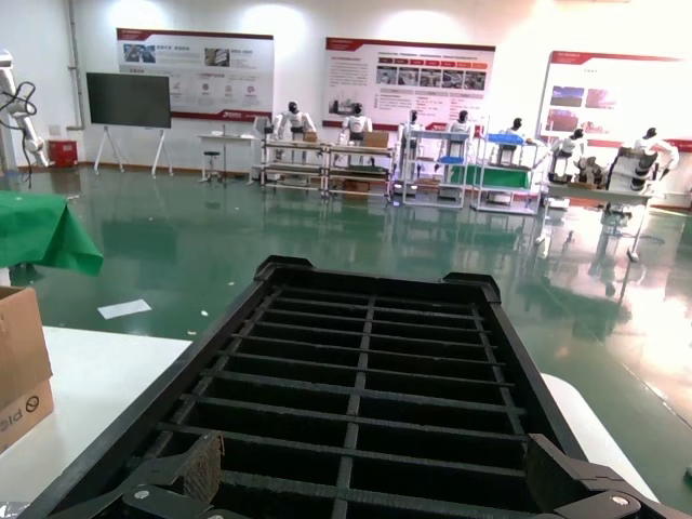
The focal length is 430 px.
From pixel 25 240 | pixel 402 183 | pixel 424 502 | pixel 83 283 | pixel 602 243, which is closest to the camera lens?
pixel 424 502

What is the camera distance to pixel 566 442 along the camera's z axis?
0.308 m

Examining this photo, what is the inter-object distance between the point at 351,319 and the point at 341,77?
20.902 feet

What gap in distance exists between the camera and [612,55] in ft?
18.832

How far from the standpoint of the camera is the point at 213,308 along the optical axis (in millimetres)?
2538

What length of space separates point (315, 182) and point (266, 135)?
3.259 ft

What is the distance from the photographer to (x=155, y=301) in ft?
8.494

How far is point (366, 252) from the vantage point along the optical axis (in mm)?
3866

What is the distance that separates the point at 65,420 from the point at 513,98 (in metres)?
6.620

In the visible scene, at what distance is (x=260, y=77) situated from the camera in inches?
250.98

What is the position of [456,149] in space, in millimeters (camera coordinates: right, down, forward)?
(1520, -1576, 5928)

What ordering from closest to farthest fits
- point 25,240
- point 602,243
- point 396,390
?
point 396,390, point 25,240, point 602,243

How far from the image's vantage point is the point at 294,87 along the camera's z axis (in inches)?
250.56

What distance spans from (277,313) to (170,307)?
7.256ft

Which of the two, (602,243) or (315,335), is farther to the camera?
(602,243)

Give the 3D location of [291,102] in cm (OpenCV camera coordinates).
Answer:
(-84.9, -239.1, 631.4)

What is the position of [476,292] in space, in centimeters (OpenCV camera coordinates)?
(18.1, 4.3, 59.8)

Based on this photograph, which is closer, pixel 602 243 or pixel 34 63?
pixel 602 243

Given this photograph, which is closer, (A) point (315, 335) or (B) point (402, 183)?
(A) point (315, 335)

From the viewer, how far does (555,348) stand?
94.74 inches

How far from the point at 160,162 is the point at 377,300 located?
7.198m

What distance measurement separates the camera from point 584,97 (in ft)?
19.151

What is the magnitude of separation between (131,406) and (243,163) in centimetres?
673.2
